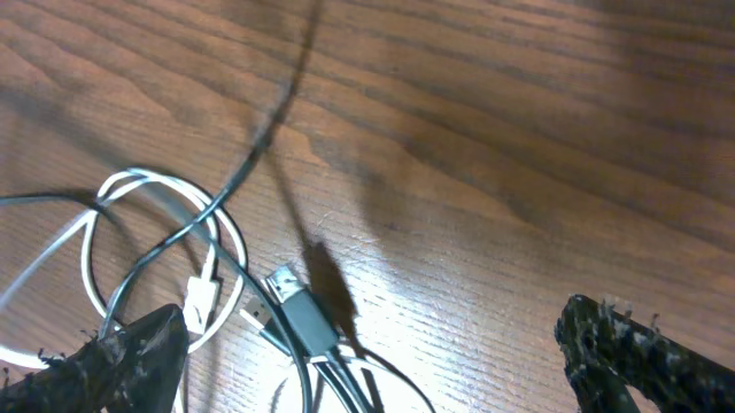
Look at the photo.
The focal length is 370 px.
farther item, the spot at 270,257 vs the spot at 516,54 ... The spot at 270,257
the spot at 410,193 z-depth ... 15.9 cm
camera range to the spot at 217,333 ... 18.3 cm
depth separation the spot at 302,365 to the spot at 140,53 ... 3.0 cm
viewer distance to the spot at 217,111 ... 18.4 cm
